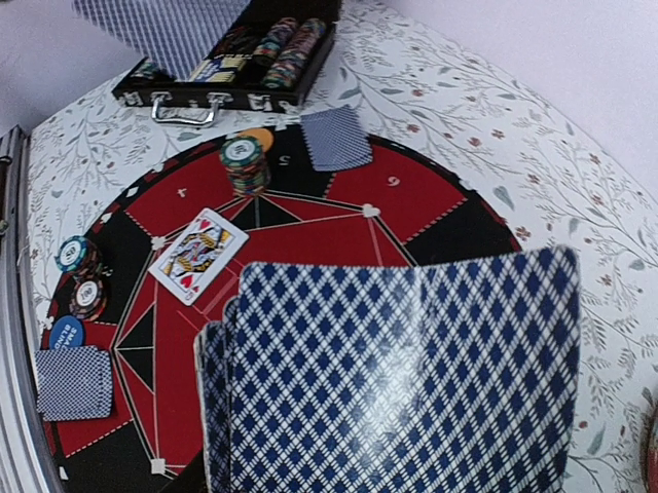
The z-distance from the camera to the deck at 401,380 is 0.053 m.
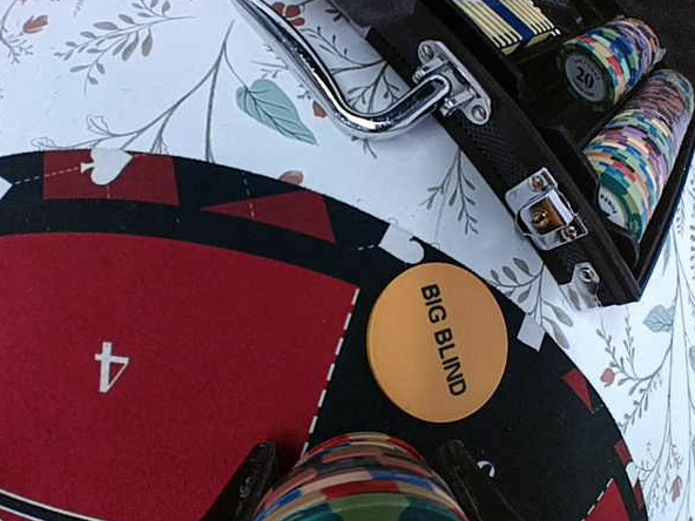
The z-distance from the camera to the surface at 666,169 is 0.127 m.
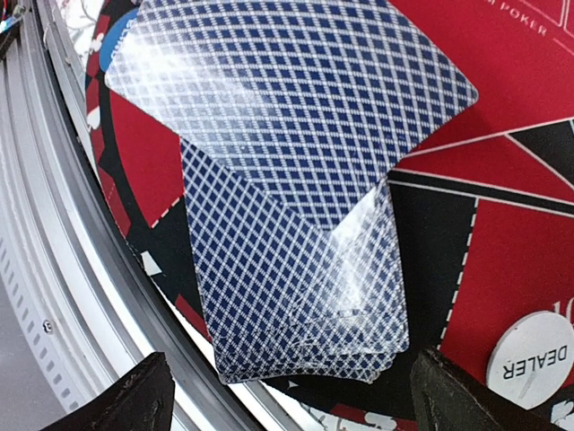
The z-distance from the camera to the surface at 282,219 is 0.093 m.
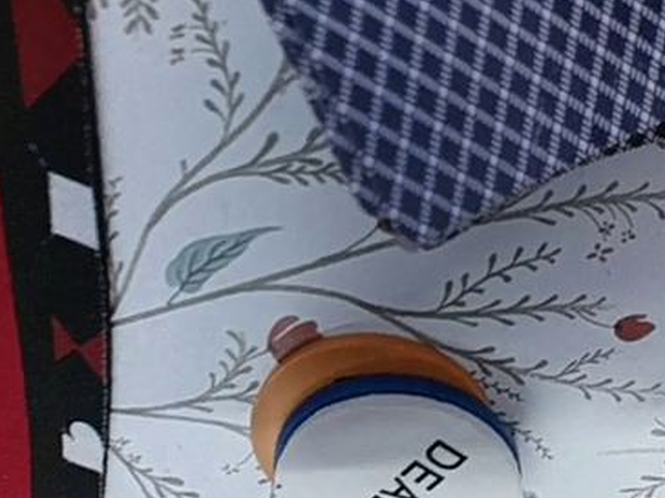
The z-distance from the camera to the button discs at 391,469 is 0.105 m.
